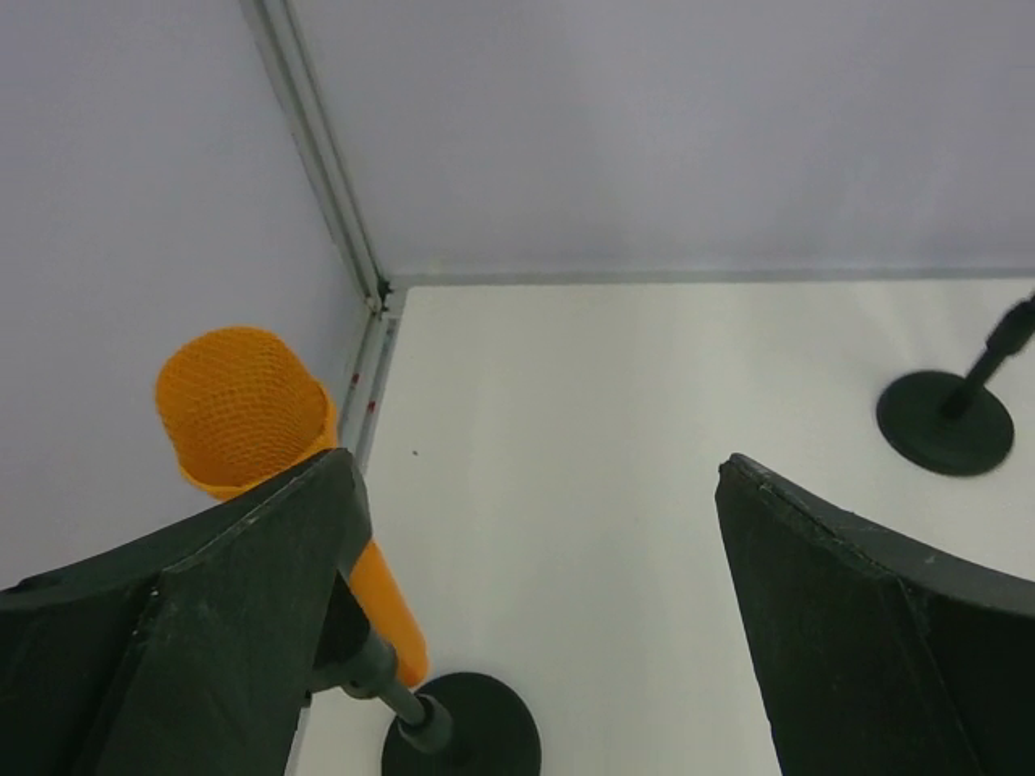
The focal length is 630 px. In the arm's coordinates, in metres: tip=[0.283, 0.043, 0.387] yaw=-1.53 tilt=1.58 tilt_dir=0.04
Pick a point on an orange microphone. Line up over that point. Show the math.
Orange microphone: at (243, 408)
Spot straight below the gripper: (576, 765)
Offset right in the picture ~ -0.087 m
Offset up in the picture ~ 0.034 m
Picture right, in the arm's axes = (cos(yaw), sin(yaw)) = (cos(-1.53), sin(-1.53)) = (0.041, -0.999)
Picture up, in the arm's axes = (-sin(yaw), cos(yaw)) = (0.999, 0.041)
Move = offset right * picture right + offset up * picture up = -0.087 * (0.041, -0.999) + 0.034 * (0.999, 0.041) = (0.030, 0.088) m
Goal = tip + move = (0.283, 0.043) + (0.030, 0.088) = (0.313, 0.131) m
Length of the move = sqrt(0.030**2 + 0.088**2) = 0.093 m
Lined up already (within 0.02 m)? 0.093 >= 0.02, so no
